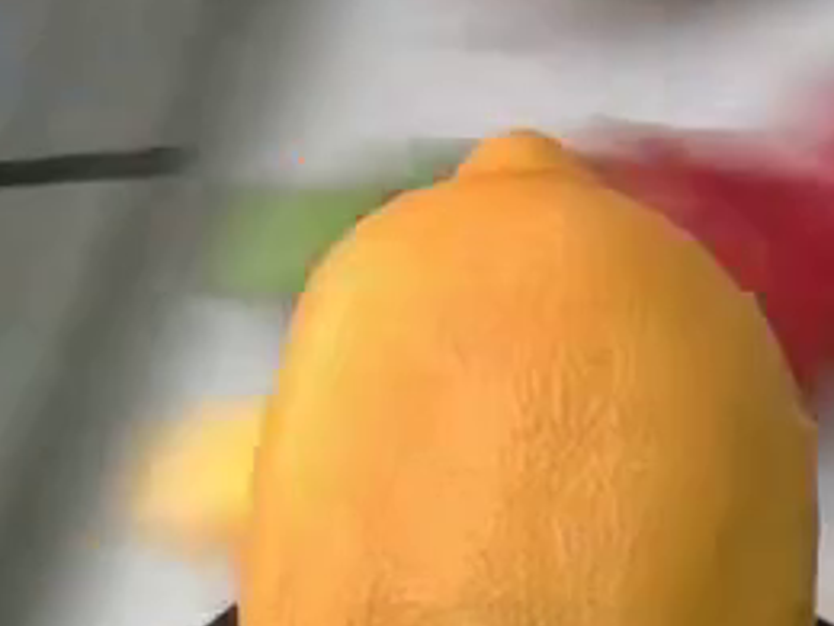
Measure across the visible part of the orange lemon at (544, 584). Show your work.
Actual span ≈ 4.5 cm
Endpoints: (238, 584), (813, 584)
Span in the image = 813 - 238 = 575 px
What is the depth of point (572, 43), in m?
0.364
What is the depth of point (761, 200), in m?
0.241
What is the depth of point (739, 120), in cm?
32.1
